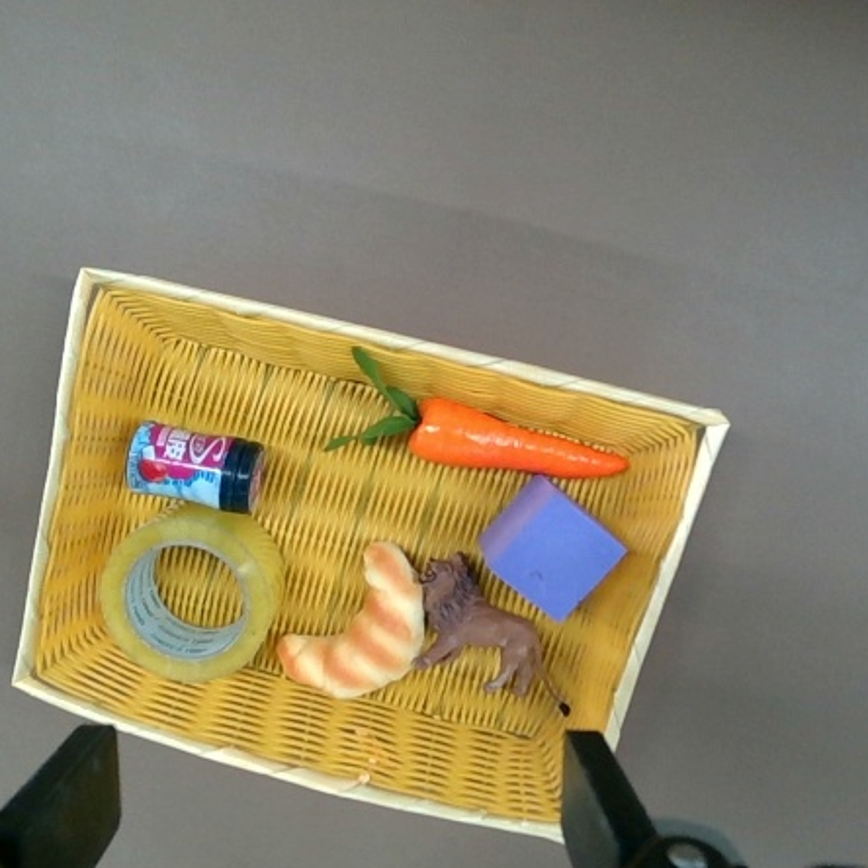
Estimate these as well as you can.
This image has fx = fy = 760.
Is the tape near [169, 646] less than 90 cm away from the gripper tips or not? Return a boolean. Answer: true
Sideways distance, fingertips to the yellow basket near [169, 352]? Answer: left 13.8 cm
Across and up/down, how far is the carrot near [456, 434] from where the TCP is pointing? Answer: right 5.0 cm / up 4.7 cm
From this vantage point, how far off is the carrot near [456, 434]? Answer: 47.3 cm
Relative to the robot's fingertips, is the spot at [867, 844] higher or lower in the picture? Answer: lower
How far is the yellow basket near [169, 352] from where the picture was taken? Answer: 50.4 cm
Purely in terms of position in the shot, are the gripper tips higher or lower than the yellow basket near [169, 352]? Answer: lower
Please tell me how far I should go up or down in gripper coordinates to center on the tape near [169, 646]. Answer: down 9.6 cm
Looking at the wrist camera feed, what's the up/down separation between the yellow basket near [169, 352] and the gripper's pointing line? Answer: up 9.9 cm
